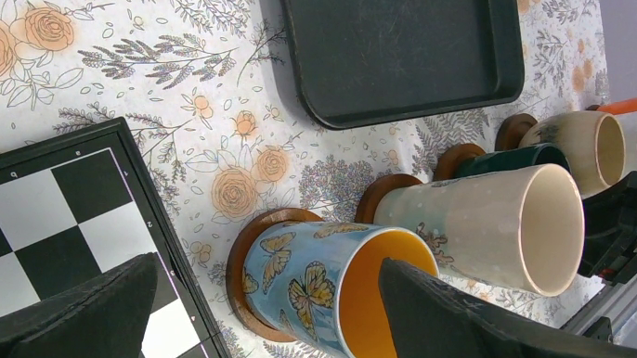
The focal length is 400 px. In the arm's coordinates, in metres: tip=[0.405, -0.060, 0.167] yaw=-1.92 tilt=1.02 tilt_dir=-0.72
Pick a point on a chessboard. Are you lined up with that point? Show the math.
Chessboard: at (3, 229)
Going straight down, the gripper lands at: (168, 255)
Offset right in the picture ≈ -0.092 m
Offset up in the picture ≈ 0.016 m
Picture right, in the arm's axes = (cos(yaw), sin(yaw)) = (cos(-1.92), sin(-1.92)) = (-0.342, -0.940)
Picture up, in the arm's axes = (-sin(yaw), cos(yaw)) = (0.940, -0.342)
Move = offset right × picture right + offset up × picture up = -0.092 × (-0.342, -0.940) + 0.016 × (0.940, -0.342) = (0.047, 0.081) m
New position = tip + move = (0.405, -0.060) + (0.047, 0.081) = (0.452, 0.021) m
Length of the move = √(0.047² + 0.081²) = 0.094 m
Lined up (within 0.02 m)? 0.094 ≥ 0.02, so no
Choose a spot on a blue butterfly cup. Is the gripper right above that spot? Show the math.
Blue butterfly cup: at (312, 261)
Going straight down, the gripper lands at: (168, 255)
Offset right in the picture ≈ 0.062 m
Offset up in the picture ≈ -0.001 m
Picture right, in the arm's axes = (cos(yaw), sin(yaw)) = (cos(-1.92), sin(-1.92)) = (-0.342, -0.940)
Picture up, in the arm's axes = (-sin(yaw), cos(yaw)) = (0.940, -0.342)
Move = offset right × picture right + offset up × picture up = 0.062 × (-0.342, -0.940) + (-0.001) × (0.940, -0.342) = (-0.022, -0.058) m
New position = tip + move = (0.405, -0.060) + (-0.022, -0.058) = (0.383, -0.118) m
Length of the move = √((-0.022)² + (-0.058)²) = 0.062 m
Lined up (within 0.02 m)? 0.062 ≥ 0.02, so no
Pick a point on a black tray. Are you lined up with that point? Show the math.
Black tray: at (405, 55)
Going straight down, the gripper lands at: (168, 255)
Offset right in the picture ≈ 0.243 m
Offset up in the picture ≈ 0.200 m
Picture right, in the arm's axes = (cos(yaw), sin(yaw)) = (cos(-1.92), sin(-1.92)) = (-0.342, -0.940)
Picture up, in the arm's axes = (-sin(yaw), cos(yaw)) = (0.940, -0.342)
Move = offset right × picture right + offset up × picture up = 0.243 × (-0.342, -0.940) + 0.200 × (0.940, -0.342) = (0.105, -0.297) m
New position = tip + move = (0.405, -0.060) + (0.105, -0.297) = (0.510, -0.357) m
Length of the move = √(0.105² + (-0.297)²) = 0.315 m
Lined up (within 0.02 m)? 0.315 ≥ 0.02, so no
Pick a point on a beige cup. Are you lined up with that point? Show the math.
Beige cup: at (498, 220)
Going straight down, the gripper lands at: (168, 255)
Offset right in the picture ≈ 0.188 m
Offset up in the picture ≈ 0.025 m
Picture right, in the arm's axes = (cos(yaw), sin(yaw)) = (cos(-1.92), sin(-1.92)) = (-0.342, -0.940)
Picture up, in the arm's axes = (-sin(yaw), cos(yaw)) = (0.940, -0.342)
Move = offset right × picture right + offset up × picture up = 0.188 × (-0.342, -0.940) + 0.025 × (0.940, -0.342) = (-0.041, -0.185) m
New position = tip + move = (0.405, -0.060) + (-0.041, -0.185) = (0.364, -0.245) m
Length of the move = √((-0.041)² + (-0.185)²) = 0.189 m
Lined up (within 0.02 m)? 0.189 ≥ 0.02, so no
